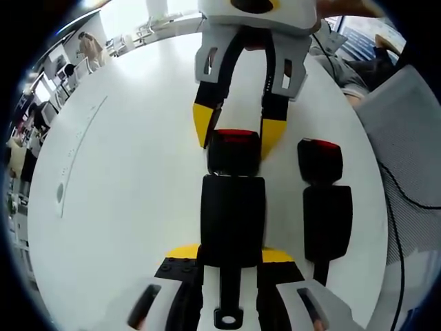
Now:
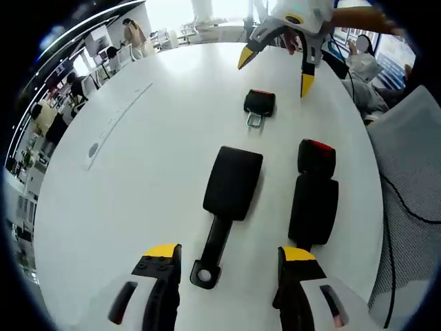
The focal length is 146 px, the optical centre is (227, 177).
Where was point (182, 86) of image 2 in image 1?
[140, 93]
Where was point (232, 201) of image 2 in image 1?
[240, 246]
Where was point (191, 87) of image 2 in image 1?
[150, 93]
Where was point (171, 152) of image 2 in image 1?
[142, 185]
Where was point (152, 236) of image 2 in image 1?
hidden
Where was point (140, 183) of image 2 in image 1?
[118, 232]
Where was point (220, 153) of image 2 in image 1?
[208, 184]
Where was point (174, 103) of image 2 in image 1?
[134, 117]
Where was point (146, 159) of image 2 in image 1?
[115, 200]
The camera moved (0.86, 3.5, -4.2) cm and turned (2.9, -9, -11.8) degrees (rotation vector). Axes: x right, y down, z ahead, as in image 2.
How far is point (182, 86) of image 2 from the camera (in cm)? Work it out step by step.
Same point in image 1: (140, 93)
Lens distortion: too large to triangulate
Depth by eye ≈ 27.0 cm
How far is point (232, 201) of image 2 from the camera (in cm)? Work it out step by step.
Same point in image 1: (240, 246)
Lens distortion: too large to triangulate
Depth by eye ≈ 13.6 cm
